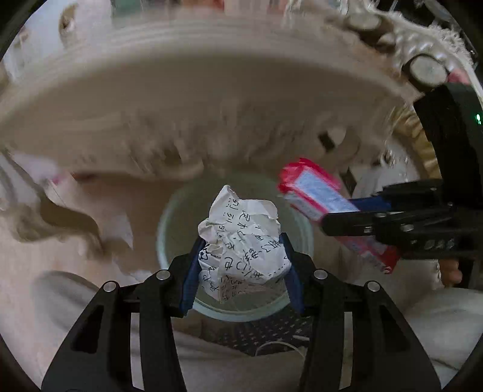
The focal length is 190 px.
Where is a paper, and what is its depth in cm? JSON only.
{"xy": [244, 257], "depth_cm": 8.8}
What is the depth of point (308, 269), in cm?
7.9
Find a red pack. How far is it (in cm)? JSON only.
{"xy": [305, 185], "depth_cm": 12.2}
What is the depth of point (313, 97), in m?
0.179
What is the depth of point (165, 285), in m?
0.067
